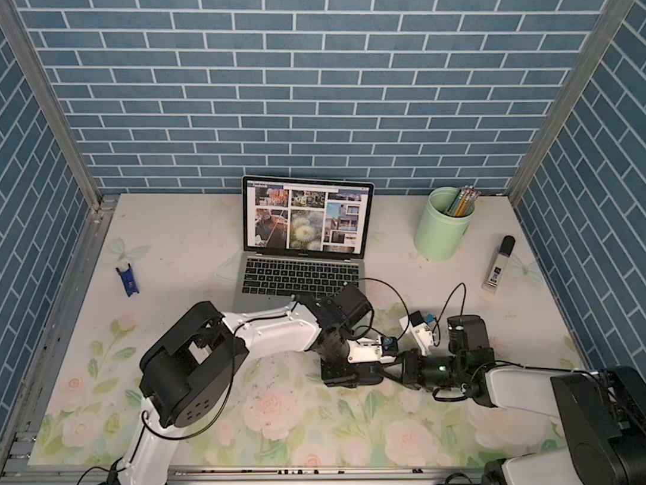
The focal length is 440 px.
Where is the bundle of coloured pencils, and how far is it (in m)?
(462, 204), 1.006 m
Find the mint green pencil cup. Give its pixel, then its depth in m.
(439, 236), 1.059 m
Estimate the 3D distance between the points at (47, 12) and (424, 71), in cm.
79.6
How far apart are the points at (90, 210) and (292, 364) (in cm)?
75.4
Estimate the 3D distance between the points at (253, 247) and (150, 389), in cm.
57.5
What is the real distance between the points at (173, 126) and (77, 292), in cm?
46.7
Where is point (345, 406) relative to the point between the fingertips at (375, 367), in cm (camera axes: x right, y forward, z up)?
-6.4, -1.8, -7.1
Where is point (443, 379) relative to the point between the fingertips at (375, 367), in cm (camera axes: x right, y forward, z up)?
10.3, -9.5, 0.8
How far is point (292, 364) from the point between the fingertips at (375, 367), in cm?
17.0
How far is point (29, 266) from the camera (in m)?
0.954
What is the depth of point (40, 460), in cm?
80.9
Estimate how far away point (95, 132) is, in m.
1.100
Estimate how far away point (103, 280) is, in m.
1.059
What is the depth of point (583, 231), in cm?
98.2
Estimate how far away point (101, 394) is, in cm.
88.0
